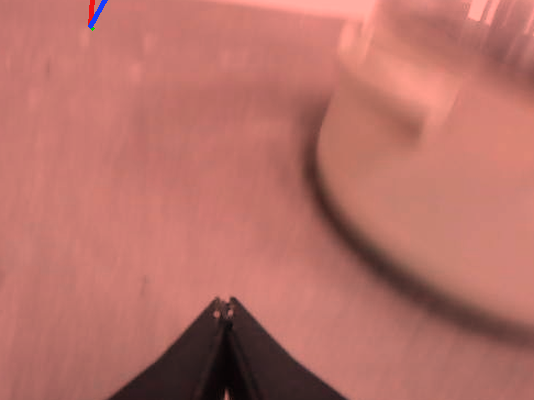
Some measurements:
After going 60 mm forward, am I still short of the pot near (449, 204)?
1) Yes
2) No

1

